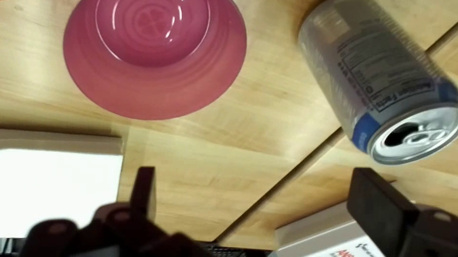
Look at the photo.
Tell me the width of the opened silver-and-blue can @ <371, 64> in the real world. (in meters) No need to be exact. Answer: approx. 0.07 meters
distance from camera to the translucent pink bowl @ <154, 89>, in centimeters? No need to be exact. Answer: approx. 29 centimeters
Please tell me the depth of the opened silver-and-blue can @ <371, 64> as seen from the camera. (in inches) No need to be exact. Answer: approx. 8 inches
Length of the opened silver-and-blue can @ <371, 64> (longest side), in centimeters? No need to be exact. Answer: approx. 13 centimeters
